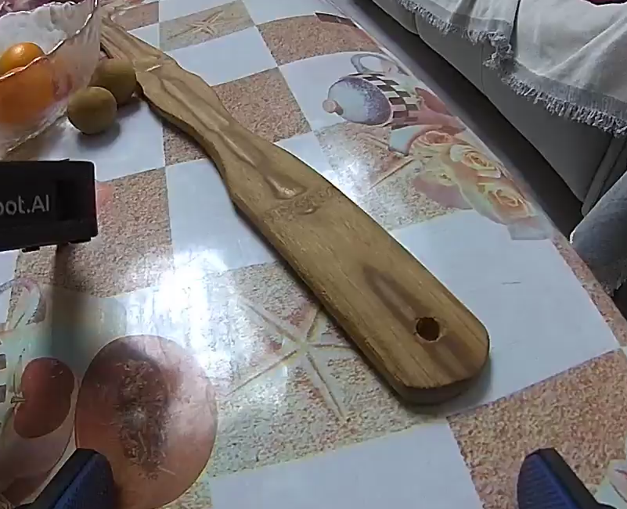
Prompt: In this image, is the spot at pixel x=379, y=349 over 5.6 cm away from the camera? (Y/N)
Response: Y

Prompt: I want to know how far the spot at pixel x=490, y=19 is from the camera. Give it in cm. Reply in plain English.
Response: The distance between the lens and the spot at pixel x=490, y=19 is 85.8 cm.

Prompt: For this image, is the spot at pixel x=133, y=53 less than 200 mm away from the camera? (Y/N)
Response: N

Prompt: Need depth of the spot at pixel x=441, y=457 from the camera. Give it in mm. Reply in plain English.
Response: The z-distance from the camera to the spot at pixel x=441, y=457 is 108 mm.

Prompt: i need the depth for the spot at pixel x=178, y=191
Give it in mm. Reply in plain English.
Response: The depth of the spot at pixel x=178, y=191 is 182 mm.

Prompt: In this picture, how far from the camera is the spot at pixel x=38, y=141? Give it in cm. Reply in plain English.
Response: Looking through the camera, the spot at pixel x=38, y=141 is about 21.5 cm away.

